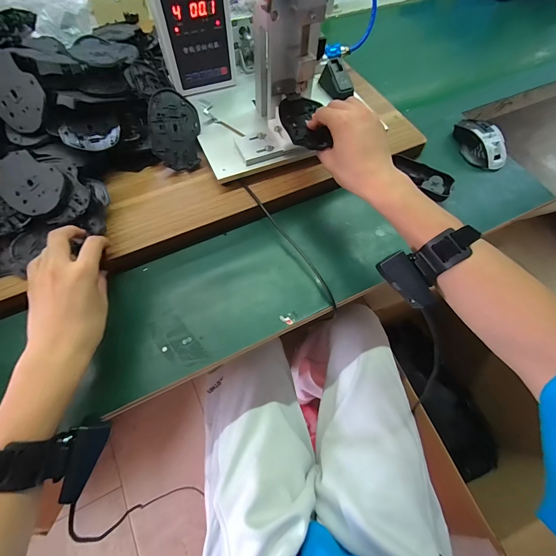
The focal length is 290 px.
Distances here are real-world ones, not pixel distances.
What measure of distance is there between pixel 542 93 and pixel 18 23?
4.352 feet

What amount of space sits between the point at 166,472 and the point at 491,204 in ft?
3.862

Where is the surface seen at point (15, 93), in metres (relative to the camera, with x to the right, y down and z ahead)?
(-0.358, -0.253, 0.403)

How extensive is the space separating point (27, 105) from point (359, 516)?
0.720m

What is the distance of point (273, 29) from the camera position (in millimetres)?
365

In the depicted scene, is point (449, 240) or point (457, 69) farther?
point (457, 69)

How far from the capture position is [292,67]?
40.1 cm

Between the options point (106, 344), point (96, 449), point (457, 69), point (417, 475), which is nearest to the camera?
point (96, 449)

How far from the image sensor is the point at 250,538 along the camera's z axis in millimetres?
370

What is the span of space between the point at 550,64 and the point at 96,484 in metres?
1.957

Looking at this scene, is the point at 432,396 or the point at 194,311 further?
the point at 432,396

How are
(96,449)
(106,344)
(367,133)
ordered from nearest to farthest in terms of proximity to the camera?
(96,449) → (367,133) → (106,344)

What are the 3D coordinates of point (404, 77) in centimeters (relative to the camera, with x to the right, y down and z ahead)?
(58.5, -92.9, 136.3)

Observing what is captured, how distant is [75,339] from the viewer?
295 millimetres

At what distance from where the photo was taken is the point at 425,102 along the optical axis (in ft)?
4.649

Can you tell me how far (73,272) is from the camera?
30.7cm

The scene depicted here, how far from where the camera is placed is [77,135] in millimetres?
418

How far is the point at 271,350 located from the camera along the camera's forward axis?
54.4 centimetres

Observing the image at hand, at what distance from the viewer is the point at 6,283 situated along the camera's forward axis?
0.379 meters

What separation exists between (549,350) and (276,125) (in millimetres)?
434

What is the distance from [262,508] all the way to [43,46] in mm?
769

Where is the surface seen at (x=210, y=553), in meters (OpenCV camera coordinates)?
(-0.092, 0.374, 0.401)

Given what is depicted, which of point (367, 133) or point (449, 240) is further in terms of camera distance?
point (367, 133)
